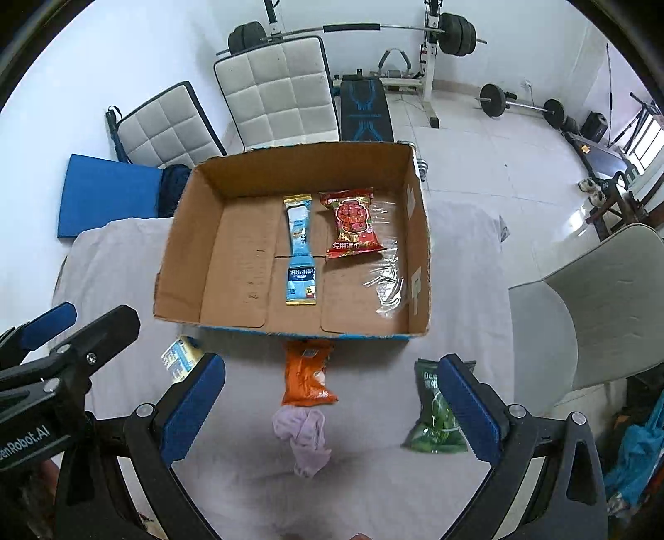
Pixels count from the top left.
depth at the open cardboard box located at (x=183, y=245) (cm): 33
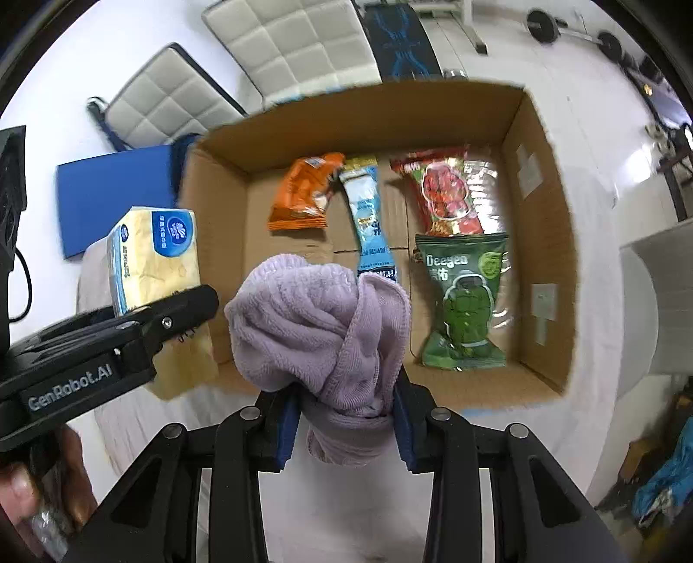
depth at the orange snack bag located at (x=303, y=191) (cm): 25
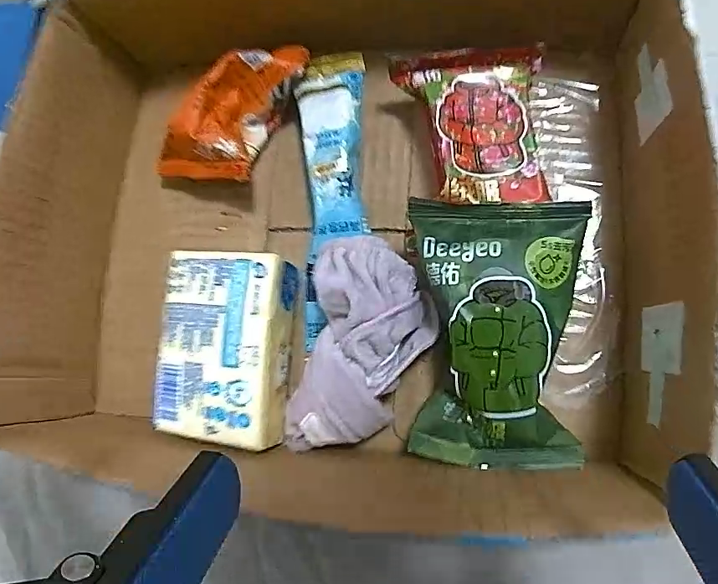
depth at the red packet located at (x=485, y=126) (cm): 24
